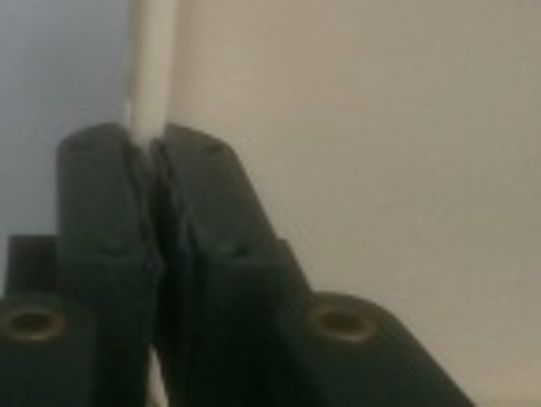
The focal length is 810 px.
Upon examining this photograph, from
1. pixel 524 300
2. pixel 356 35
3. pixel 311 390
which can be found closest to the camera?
pixel 311 390

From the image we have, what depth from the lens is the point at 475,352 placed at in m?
0.167

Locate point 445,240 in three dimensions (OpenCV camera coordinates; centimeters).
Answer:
(3.0, 0.6, 16.2)

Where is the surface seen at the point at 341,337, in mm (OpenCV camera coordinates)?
(5, 11, 73)

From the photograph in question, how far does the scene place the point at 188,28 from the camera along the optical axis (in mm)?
135

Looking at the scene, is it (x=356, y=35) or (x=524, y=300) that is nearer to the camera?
(x=356, y=35)

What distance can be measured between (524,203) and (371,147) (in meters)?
0.032

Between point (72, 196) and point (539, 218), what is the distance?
0.345 feet

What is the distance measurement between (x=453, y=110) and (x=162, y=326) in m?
0.087

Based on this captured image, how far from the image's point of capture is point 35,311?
0.230ft

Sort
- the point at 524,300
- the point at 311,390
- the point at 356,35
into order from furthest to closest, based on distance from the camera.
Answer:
1. the point at 524,300
2. the point at 356,35
3. the point at 311,390

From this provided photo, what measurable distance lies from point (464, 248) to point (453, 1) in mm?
45

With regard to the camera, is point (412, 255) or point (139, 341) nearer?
point (139, 341)

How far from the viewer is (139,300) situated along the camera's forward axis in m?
0.078

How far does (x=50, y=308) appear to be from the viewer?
0.232 feet

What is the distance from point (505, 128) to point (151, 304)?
0.101 m

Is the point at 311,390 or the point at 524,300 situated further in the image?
the point at 524,300

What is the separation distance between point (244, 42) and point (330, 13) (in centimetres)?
1.6

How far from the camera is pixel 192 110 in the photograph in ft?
0.462

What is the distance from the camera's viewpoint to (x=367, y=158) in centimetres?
15.4

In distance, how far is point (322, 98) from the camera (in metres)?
0.148

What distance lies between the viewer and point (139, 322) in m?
0.078

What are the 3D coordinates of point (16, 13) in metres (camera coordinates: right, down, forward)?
(-0.059, -0.045, 0.182)
